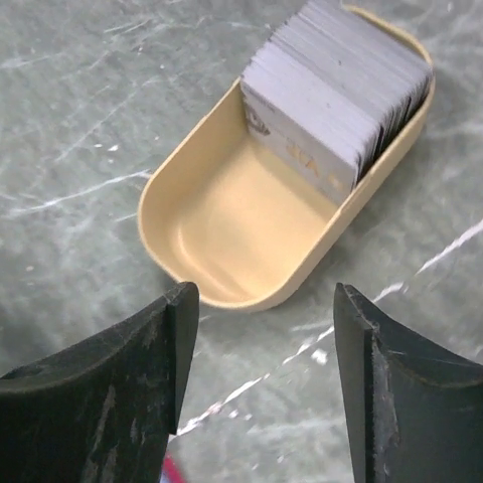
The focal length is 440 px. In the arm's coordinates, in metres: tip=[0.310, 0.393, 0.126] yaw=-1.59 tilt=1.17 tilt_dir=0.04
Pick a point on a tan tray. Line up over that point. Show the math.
Tan tray: pixel (239, 226)
Going straight down, the gripper lands at: (302, 327)
Offset right in the picture: about -0.039 m
Offset up in the picture: about 0.063 m
Picture right, in the arm's axes = (cos(yaw), sin(yaw)) = (cos(-1.59), sin(-1.59)) = (-0.019, -1.000)
Picture up, in the arm's axes = (-sin(yaw), cos(yaw)) = (1.000, -0.019)
Move = offset right * picture right + offset up * picture up = -0.039 * (-0.019, -1.000) + 0.063 * (1.000, -0.019) = (0.064, 0.038) m
Goal = tip + move = (0.310, 0.393) + (0.064, 0.038) = (0.374, 0.431) m
Distance to move = sqrt(0.064^2 + 0.038^2) = 0.074 m
Lined up before the move (within 0.02 m)? 0.074 >= 0.02, so no
